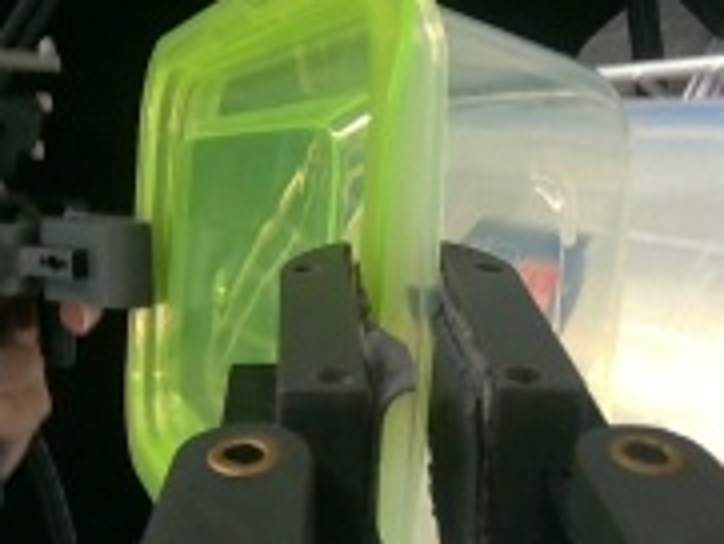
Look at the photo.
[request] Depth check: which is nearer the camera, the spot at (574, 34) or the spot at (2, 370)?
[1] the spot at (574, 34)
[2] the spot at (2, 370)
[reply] 2
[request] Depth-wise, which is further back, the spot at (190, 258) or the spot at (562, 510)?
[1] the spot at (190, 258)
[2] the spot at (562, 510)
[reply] 1
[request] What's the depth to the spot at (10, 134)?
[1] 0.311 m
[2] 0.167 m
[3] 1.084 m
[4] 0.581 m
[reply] 1
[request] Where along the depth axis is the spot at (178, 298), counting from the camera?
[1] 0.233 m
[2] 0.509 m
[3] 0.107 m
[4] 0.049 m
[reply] 1
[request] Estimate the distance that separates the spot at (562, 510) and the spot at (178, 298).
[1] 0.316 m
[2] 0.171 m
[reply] 2
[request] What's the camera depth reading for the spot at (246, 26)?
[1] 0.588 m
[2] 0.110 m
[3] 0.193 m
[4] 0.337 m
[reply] 3
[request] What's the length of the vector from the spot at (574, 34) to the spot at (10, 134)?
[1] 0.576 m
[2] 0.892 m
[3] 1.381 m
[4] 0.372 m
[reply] 3
